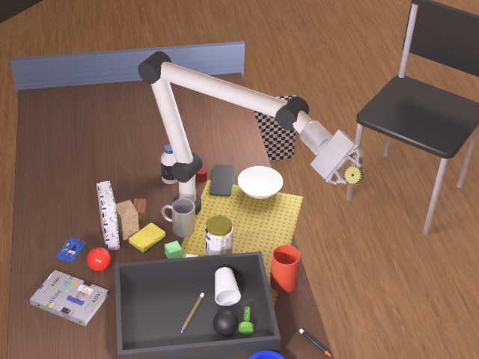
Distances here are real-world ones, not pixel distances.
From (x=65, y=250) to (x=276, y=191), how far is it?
2.167 feet

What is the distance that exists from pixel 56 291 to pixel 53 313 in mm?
62

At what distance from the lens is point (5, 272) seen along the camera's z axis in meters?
3.23

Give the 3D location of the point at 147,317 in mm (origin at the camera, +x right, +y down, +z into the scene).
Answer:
(-242, 364, 2099)

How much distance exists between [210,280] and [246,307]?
16.0cm

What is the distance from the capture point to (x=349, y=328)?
306.6 cm

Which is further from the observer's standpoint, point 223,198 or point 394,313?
point 394,313

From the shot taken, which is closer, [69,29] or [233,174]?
[233,174]

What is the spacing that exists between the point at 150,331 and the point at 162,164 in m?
0.59

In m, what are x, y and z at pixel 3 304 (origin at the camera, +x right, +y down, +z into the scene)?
(-0.921, 0.489, 3.107)

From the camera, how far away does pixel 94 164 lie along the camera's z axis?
8.419ft

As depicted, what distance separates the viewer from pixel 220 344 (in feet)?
6.40

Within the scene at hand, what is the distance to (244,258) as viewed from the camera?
7.163 feet

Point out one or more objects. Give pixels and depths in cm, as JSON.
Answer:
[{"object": "book", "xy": [69, 298], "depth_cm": 212.0}, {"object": "bolt", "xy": [246, 324], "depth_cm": 204.3}]

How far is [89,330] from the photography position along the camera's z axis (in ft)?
6.78

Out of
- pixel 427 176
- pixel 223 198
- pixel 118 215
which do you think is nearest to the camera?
pixel 118 215

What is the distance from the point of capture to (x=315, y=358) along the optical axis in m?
2.02

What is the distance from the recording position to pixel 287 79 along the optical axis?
4.33 metres
